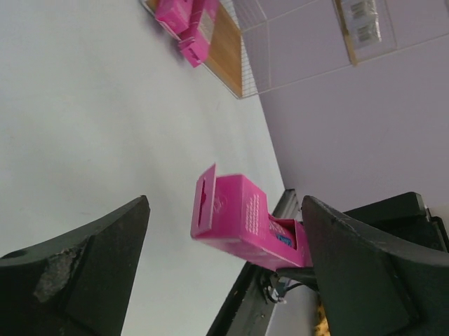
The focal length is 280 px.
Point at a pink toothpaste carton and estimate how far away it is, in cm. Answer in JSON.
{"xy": [172, 13], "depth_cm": 38.2}
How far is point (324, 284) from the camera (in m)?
0.115
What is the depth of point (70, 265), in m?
0.076
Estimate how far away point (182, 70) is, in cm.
45.3
